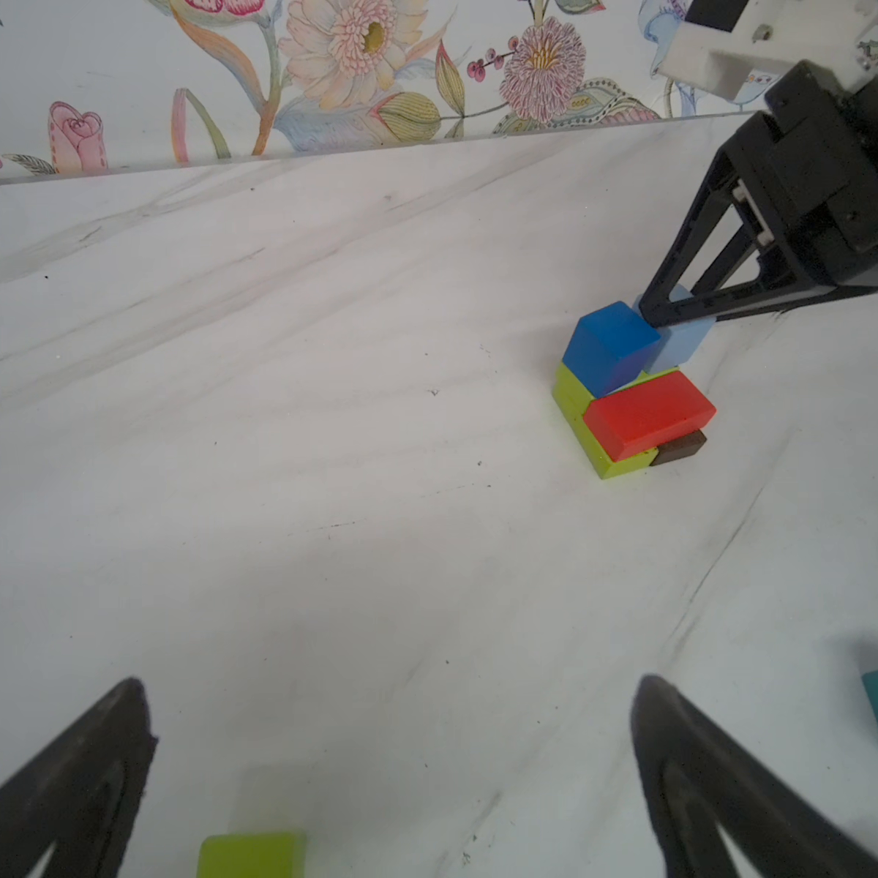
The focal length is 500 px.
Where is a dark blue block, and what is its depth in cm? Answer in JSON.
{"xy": [609, 350], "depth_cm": 24.3}
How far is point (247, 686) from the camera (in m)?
0.210
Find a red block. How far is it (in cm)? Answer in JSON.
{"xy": [649, 414], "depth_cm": 25.8}
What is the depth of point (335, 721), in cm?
20.4
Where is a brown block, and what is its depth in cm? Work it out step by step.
Pixel: (680, 447)
Edges: (655, 458), (706, 438)
Size in pixels = √((706 - 655)² + (458 - 438)²) = 55 px
Actual size ≈ 2.9 cm
Distance = focal length × actual size / size in pixels = 500 × 2.9 / 55 = 26.4 cm
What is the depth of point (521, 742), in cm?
20.1
